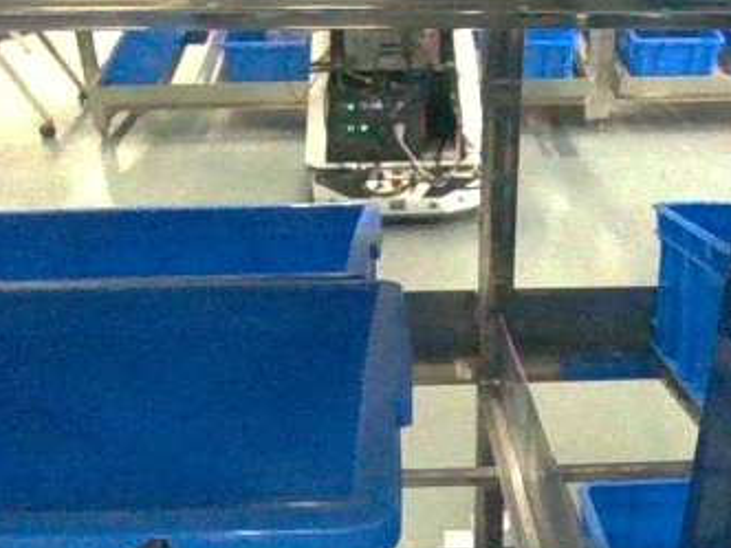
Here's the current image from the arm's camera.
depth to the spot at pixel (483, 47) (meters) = 0.93
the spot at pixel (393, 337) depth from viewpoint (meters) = 0.51
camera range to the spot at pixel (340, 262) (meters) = 0.96
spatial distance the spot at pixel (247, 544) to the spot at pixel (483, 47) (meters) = 0.72
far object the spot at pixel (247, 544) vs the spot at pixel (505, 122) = spot at pixel (505, 122)
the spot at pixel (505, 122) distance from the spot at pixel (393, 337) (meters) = 0.49
